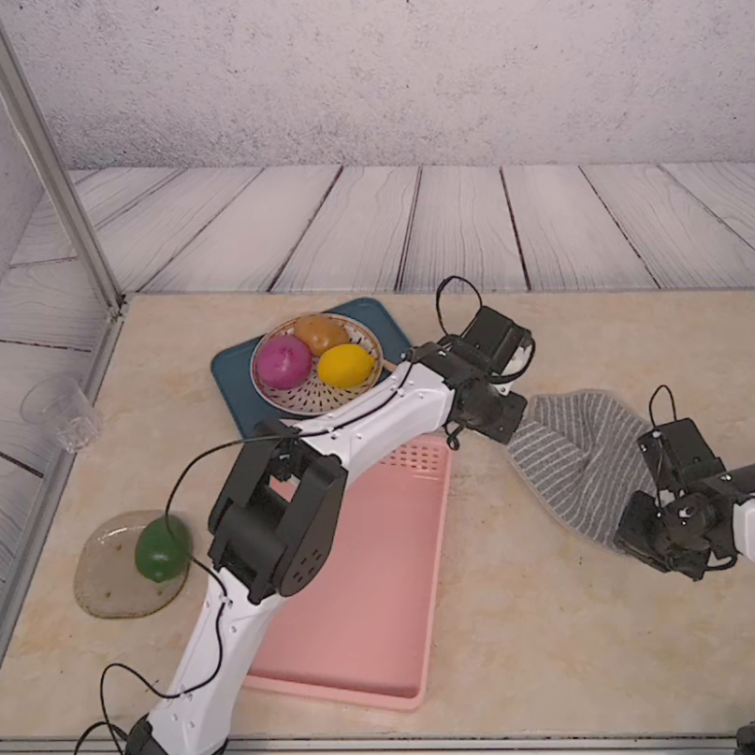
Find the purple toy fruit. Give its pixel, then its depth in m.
(282, 361), 1.057 m
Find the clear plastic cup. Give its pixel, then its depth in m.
(60, 404), 1.048 m
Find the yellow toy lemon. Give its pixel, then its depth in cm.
(348, 365), 108.0 cm
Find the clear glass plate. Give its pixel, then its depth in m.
(109, 581), 0.895 m
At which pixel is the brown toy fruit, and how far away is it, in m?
(321, 332), 1.115 m
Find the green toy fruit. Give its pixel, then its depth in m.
(163, 549), 0.873 m
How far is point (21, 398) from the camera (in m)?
0.998
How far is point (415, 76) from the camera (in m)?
0.978
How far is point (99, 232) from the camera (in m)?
1.168
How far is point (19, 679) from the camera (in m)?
0.837
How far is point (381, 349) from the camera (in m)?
1.112
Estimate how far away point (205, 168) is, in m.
1.083
